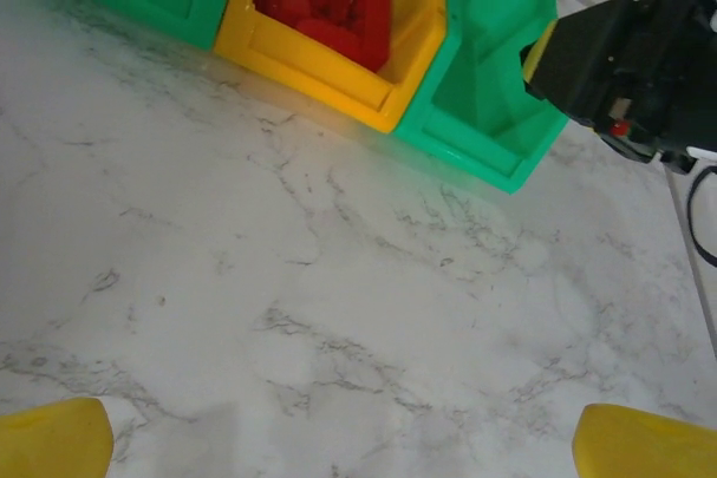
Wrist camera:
<question>can u tell if the yellow bin at [253, 40] is left or right of gripper</question>
<answer>Should be left.</answer>
<question>Along the gripper's pointing direction, how far is the fingertip plane from the yellow bin at [253, 40]?</question>
<answer>The yellow bin at [253, 40]: 21.4 cm.</answer>
<question>In this wrist-cam shot, should you move up or down to point straight at the yellow bin at [253, 40]?</question>
<answer>Needs to go up.</answer>
